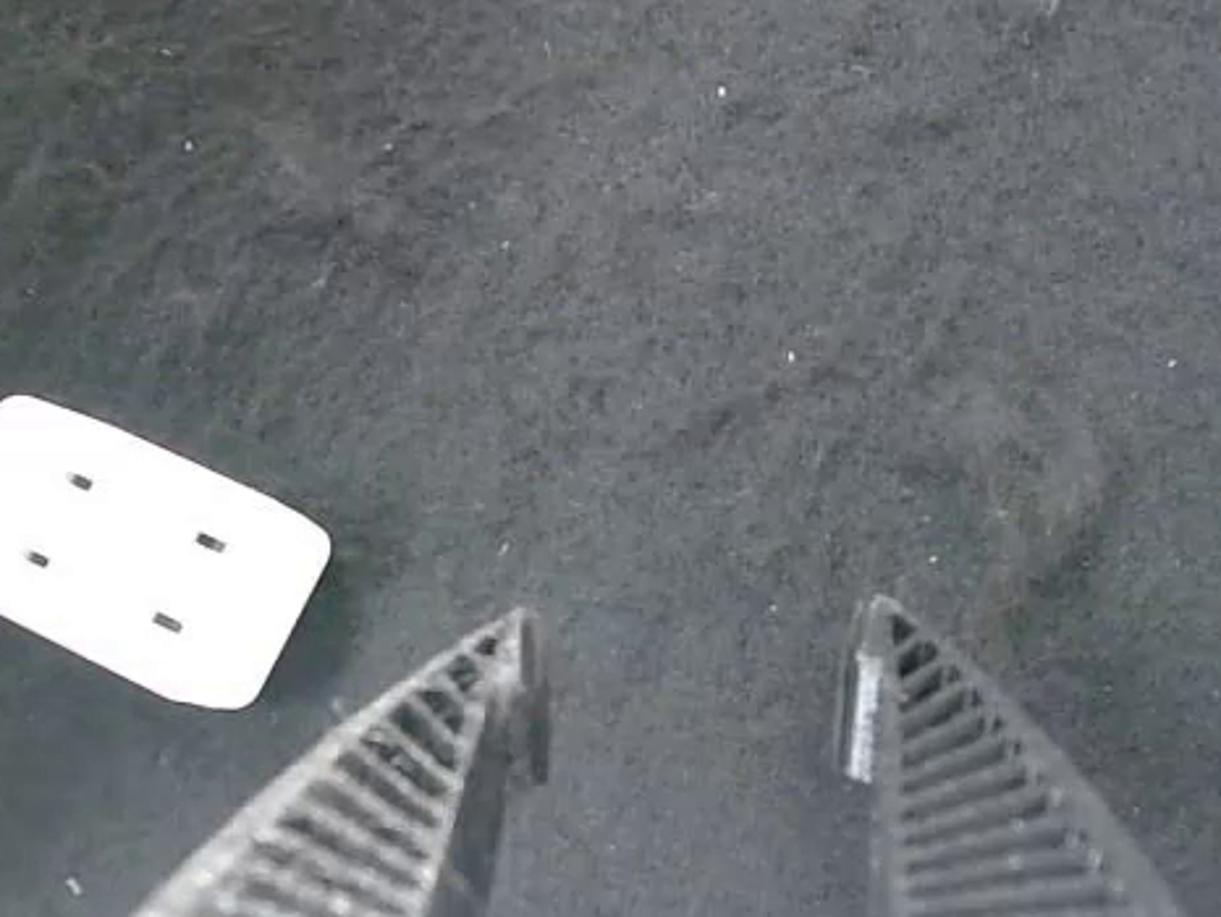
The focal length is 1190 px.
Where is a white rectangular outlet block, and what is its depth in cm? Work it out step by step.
Pixel: (127, 551)
Edges: (65, 645), (164, 448)
Size in pixels = √((164 - 65)² + (645 - 448)²) = 220 px
Real size ≈ 3.0 cm
Depth = focal length × real size / size in pixels = 1190 × 3.0 / 220 = 16.2 cm
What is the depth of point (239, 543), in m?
0.165
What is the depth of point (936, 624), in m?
0.176
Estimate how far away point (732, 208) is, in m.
0.190
